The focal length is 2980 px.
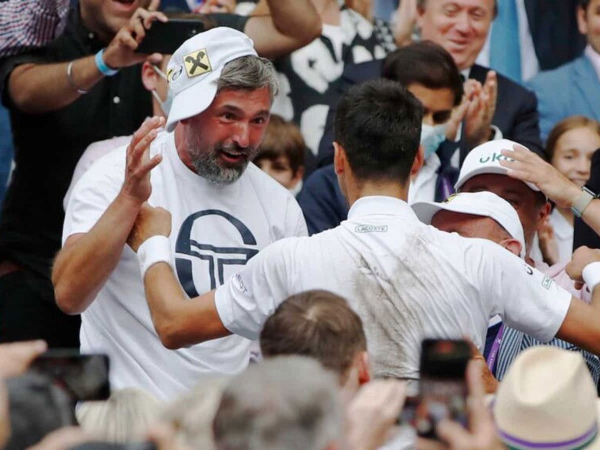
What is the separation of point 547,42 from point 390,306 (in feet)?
25.2

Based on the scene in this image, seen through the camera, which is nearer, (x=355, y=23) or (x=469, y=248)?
(x=469, y=248)

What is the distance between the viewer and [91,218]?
976 cm

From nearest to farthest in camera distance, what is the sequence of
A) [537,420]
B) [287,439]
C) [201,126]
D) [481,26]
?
[287,439] → [537,420] → [201,126] → [481,26]

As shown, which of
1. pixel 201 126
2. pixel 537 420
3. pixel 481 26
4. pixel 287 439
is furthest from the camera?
pixel 481 26

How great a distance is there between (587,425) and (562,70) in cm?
812

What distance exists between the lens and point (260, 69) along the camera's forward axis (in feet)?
33.9

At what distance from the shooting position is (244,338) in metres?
10.4

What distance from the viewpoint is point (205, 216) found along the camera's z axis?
10168mm

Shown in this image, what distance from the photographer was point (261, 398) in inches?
224

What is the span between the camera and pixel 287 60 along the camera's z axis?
13728 millimetres

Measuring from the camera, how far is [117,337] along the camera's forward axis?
9.92 meters

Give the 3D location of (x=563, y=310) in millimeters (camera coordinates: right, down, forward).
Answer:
(756, 245, 8547)

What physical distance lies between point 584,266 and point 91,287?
5.09 ft

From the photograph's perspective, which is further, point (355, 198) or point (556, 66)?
point (556, 66)

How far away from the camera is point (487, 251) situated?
8.49 meters

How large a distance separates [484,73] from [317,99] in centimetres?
92

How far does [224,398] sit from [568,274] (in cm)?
384

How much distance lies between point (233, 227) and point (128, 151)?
105 cm

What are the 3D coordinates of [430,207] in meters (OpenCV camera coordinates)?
(0.43, -0.06, 9.95)

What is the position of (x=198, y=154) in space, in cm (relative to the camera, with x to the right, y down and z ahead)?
(-35, -24, 1022)

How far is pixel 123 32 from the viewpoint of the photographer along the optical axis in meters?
11.6

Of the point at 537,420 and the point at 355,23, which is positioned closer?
the point at 537,420
